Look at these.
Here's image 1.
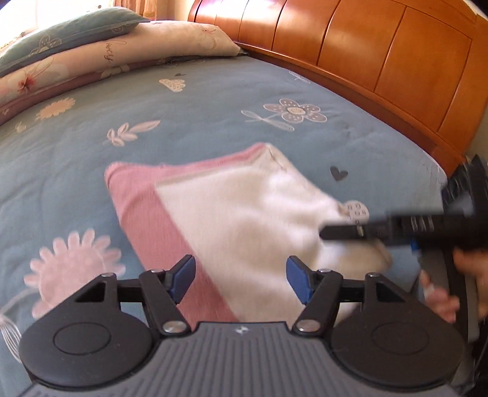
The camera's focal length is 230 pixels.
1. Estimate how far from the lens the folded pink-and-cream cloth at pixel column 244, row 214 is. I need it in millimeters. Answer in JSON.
{"value_mm": 226}
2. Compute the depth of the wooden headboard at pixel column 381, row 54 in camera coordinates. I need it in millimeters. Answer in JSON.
{"value_mm": 524}
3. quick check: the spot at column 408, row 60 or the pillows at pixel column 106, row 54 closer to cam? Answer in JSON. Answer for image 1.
{"value": "spot at column 408, row 60"}
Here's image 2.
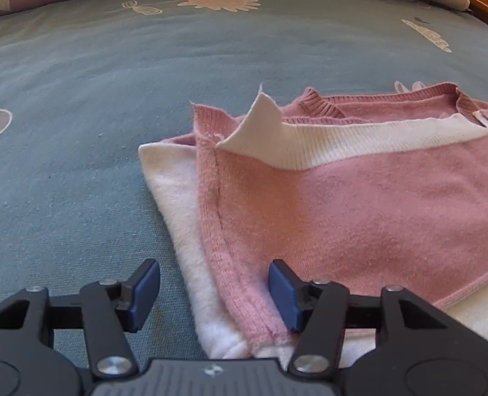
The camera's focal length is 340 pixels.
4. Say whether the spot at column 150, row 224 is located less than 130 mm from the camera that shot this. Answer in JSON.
{"value": false}
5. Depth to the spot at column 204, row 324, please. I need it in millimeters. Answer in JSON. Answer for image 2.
{"value_mm": 140}
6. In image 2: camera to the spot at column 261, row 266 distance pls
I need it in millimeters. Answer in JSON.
{"value_mm": 162}
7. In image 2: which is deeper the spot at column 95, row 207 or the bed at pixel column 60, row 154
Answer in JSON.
{"value": "bed at pixel column 60, row 154"}
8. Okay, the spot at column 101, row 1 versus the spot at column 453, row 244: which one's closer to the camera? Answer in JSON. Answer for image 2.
{"value": "spot at column 453, row 244"}
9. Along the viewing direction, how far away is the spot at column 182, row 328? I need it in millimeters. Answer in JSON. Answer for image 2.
{"value_mm": 153}
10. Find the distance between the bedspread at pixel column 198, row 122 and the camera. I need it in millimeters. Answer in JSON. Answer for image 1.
{"value_mm": 443}
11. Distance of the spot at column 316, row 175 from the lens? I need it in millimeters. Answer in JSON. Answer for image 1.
{"value_mm": 369}
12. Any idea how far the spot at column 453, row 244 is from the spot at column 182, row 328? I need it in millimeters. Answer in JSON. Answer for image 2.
{"value_mm": 173}
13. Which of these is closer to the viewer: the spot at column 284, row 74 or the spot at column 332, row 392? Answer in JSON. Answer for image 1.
{"value": "spot at column 332, row 392"}
